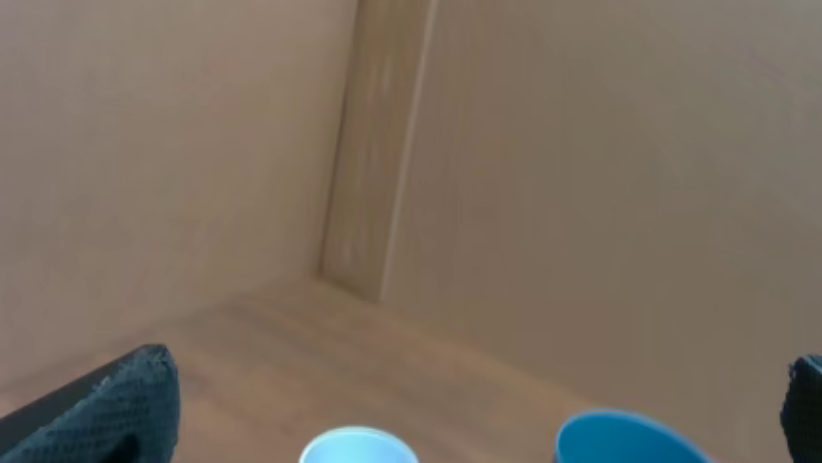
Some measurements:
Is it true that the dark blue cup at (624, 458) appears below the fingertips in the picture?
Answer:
Yep
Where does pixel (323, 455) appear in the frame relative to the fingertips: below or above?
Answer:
Below
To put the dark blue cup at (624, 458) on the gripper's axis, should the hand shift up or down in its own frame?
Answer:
Down
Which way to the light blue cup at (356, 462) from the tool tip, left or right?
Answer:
Left
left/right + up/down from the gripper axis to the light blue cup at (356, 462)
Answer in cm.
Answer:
9.1 cm left, then 30.6 cm down
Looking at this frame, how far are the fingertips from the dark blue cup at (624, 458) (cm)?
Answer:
Approximately 31.8 cm
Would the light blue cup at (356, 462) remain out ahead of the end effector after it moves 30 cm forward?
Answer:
Nope
